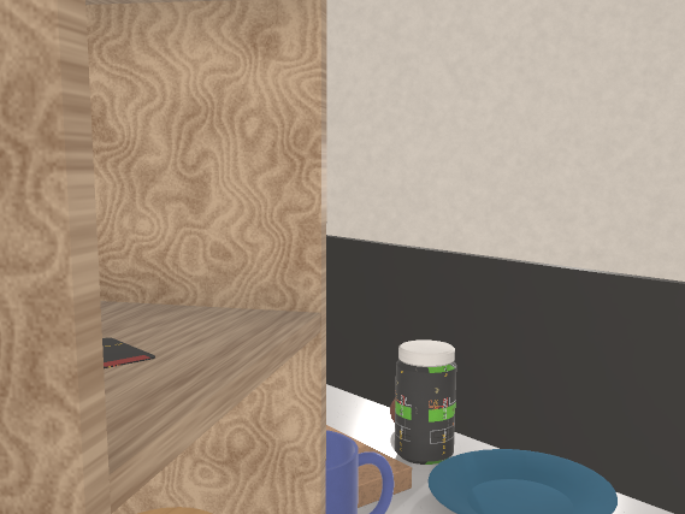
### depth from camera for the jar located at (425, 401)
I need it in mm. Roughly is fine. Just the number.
745

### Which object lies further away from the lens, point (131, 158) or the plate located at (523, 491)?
plate located at (523, 491)

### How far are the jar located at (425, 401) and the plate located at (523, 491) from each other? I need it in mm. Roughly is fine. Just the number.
133

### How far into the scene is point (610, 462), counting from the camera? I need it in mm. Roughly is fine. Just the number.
1051

